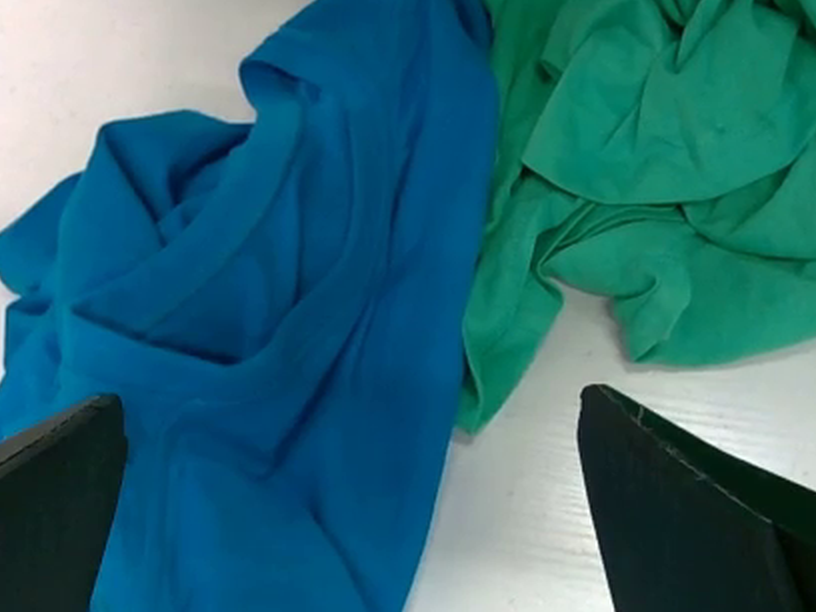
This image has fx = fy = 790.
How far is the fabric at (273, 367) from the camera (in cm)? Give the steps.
Physical span ≈ 18.1 cm
Edge pixels: (7, 367), (461, 367)
Span in pixels = 461 - 7 = 454 px
Distance = focal length × physical span / span in pixels = 790 × 18.1 / 454 = 31.5 cm
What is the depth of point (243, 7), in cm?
43.6
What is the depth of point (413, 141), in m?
0.34
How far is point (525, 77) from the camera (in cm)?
35.5
